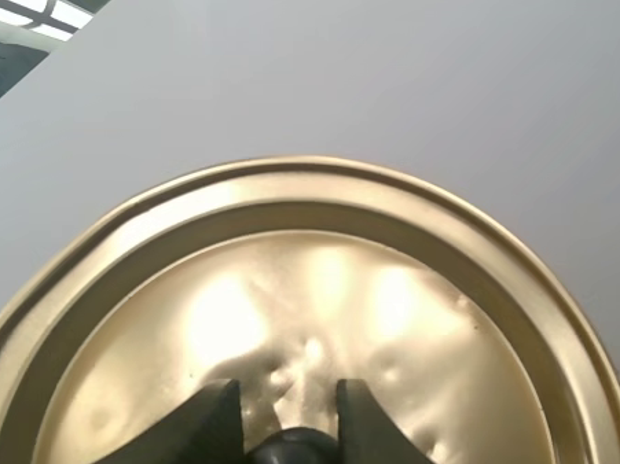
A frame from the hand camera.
> am i right that pixel (392, 17) is further from camera than the lid located at (446, 393)
(yes/no)
yes
> If I'm looking through this camera, how far away is pixel (179, 164)?
about 472 mm
> how far pixel (392, 17) from the lid located at (446, 393)
about 383 mm
> Is pixel (237, 372) nearer to the point the photo was taken from than pixel (21, 192)? (yes/no)
yes
> Give the depth of pixel (90, 78) relative to the camera.
about 456 mm
> Pixel (205, 343) is it farther from camera than pixel (341, 55)? (yes/no)
no
